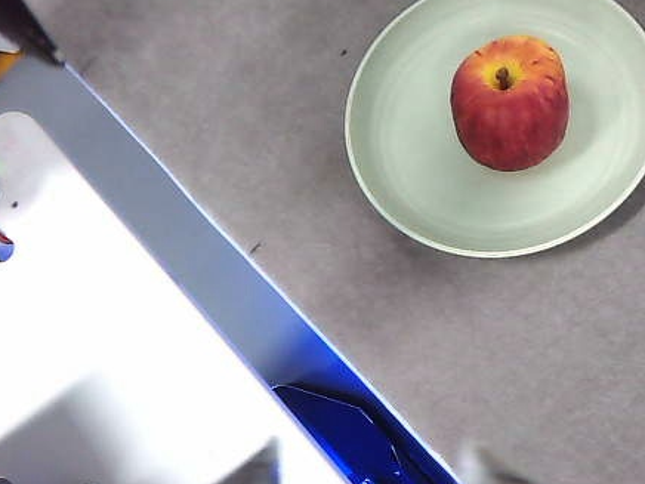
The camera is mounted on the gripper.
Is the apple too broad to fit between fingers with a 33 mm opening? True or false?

True

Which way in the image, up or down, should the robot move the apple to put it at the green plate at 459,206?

Down

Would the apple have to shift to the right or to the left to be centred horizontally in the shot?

Left

